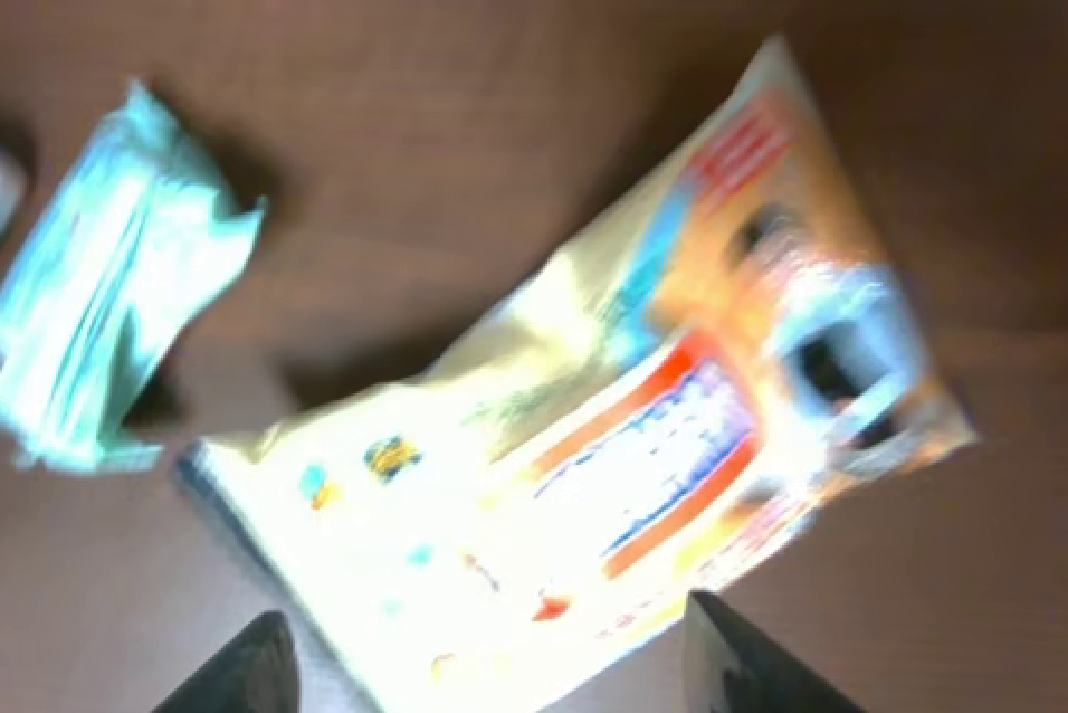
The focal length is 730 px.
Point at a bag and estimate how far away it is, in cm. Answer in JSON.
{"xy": [488, 512], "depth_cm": 20.3}
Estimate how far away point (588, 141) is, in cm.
24.2
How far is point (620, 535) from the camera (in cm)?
20.2
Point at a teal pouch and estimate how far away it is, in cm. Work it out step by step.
Pixel: (135, 253)
Edge pixels: (28, 244), (179, 330)
Apparent size = √((179 − 28)² + (330 − 244)²) = 174 px
Actual size ≈ 5.6 cm
Depth = focal length × actual size ÷ apparent size = 730 × 5.6 ÷ 174 = 23.5 cm
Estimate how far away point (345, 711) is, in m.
0.266
